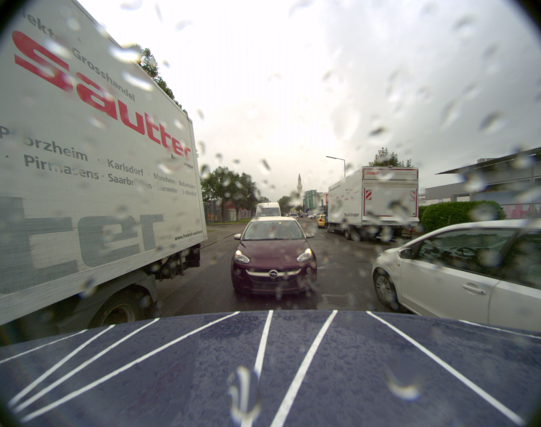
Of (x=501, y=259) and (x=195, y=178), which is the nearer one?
(x=501, y=259)

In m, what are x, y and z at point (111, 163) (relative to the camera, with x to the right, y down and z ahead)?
(-1.73, -0.56, 2.05)

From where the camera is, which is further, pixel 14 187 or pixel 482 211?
pixel 482 211

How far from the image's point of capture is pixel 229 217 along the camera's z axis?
4608 cm

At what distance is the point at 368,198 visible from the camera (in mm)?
8730

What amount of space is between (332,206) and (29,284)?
13.7 m

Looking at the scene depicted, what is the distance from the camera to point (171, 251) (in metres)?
2.94

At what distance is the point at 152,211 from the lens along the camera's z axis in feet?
8.75

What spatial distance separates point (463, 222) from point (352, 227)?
5737mm

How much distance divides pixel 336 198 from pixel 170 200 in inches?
452

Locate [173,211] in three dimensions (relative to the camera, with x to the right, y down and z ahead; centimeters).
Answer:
(-162, -7, 313)

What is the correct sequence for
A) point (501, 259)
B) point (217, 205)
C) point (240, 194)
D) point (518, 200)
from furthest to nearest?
point (217, 205) > point (240, 194) > point (518, 200) > point (501, 259)

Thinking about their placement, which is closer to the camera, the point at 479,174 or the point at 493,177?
the point at 493,177

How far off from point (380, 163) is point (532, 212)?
9630mm

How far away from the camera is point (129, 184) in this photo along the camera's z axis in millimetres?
2244

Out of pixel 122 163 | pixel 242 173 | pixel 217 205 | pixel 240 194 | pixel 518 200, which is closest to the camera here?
pixel 122 163

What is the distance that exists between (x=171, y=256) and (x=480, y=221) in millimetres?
14097

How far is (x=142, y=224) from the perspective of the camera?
7.88 ft

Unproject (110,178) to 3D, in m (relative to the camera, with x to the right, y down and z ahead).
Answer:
(-1.70, -0.39, 2.01)

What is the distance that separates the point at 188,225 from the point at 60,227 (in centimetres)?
209

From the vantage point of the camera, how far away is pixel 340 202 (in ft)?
39.1

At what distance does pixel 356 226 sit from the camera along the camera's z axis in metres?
9.47

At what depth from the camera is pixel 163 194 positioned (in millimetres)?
2922
